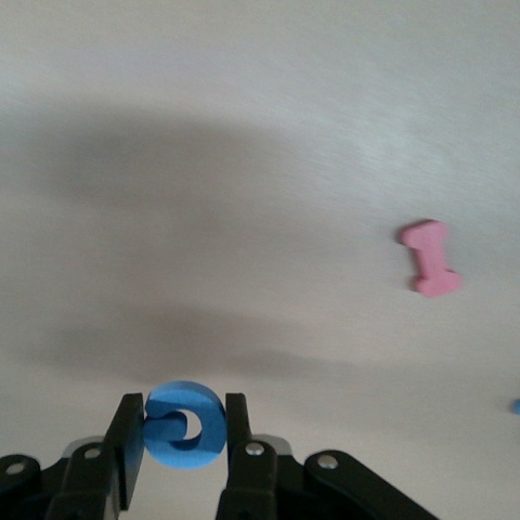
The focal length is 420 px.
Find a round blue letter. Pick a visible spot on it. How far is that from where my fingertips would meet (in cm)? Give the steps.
Where the fingertips would meet: pixel (184, 414), depth ≈ 16.4 cm
Round blue letter: pixel (183, 425), depth ≈ 14.5 cm
Ahead = object depth - fingertip depth = 14.5 - 16.4 = -1.9 cm
Right of the fingertips ≈ 0.1 cm
Down from the fingertips ≈ -0.3 cm
Straight-line distance = sqrt(ahead^2 + right^2 + down^2) = sqrt((-1.9)^2 + 0.1^2 + (-0.3)^2) = 1.9 cm
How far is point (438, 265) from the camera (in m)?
0.18
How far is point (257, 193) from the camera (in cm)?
17.7
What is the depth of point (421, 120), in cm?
16.5
